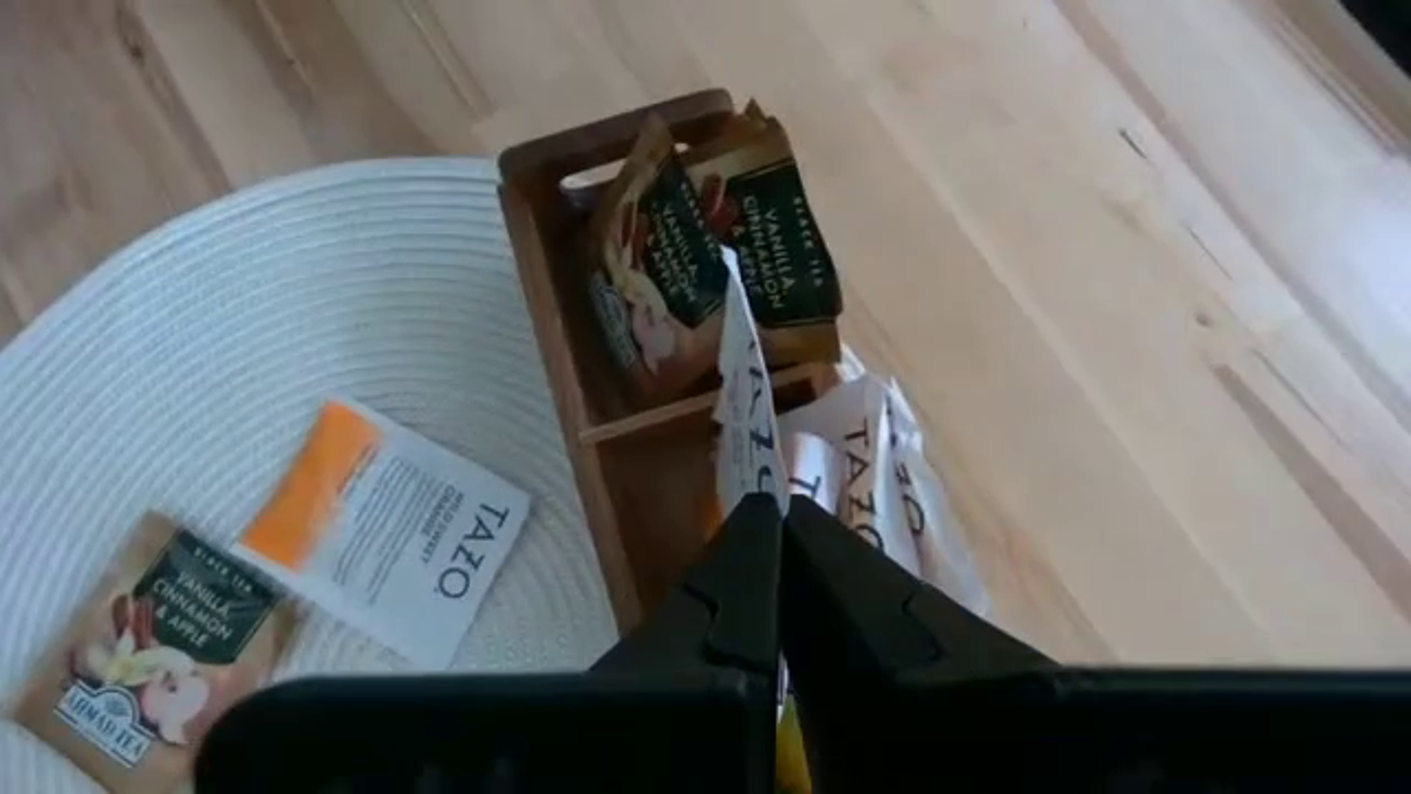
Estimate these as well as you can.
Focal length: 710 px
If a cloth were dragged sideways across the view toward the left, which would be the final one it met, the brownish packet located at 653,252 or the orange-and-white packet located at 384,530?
The orange-and-white packet.

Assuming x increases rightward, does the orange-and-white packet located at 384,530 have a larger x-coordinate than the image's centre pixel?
No.

